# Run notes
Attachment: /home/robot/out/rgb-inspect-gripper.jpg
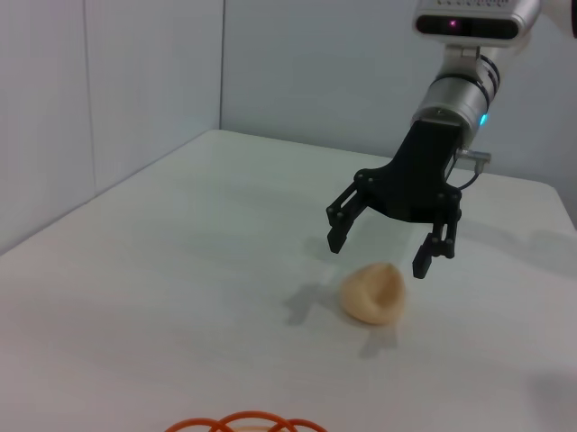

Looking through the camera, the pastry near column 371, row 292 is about 19in away.
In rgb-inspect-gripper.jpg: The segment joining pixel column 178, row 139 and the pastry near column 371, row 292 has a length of 18in.
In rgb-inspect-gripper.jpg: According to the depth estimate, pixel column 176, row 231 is 24in from the camera.
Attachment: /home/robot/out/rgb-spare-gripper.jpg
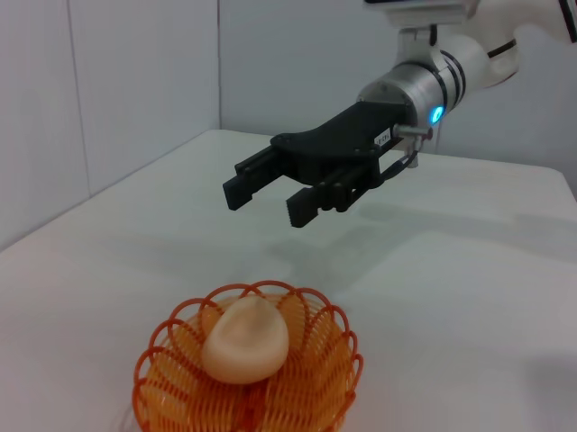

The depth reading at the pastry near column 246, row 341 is 15in.
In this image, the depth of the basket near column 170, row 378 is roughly 15in.
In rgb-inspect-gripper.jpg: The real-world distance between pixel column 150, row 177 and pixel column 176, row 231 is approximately 6in.
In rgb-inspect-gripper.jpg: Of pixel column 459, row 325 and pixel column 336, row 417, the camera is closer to pixel column 336, row 417.
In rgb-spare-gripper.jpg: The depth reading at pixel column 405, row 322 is 18in.
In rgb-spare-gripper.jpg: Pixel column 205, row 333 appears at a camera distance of 15in.
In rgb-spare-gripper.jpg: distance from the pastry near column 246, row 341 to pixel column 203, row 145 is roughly 22in
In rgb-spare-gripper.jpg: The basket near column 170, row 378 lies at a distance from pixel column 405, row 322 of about 8in.
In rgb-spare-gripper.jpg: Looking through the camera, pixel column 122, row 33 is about 27in away.
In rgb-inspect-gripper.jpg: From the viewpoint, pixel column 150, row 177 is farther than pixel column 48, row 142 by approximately 7in.
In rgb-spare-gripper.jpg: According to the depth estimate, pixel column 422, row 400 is 15in from the camera.
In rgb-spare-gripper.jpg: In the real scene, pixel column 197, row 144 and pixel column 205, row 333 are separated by 21in, point to point.
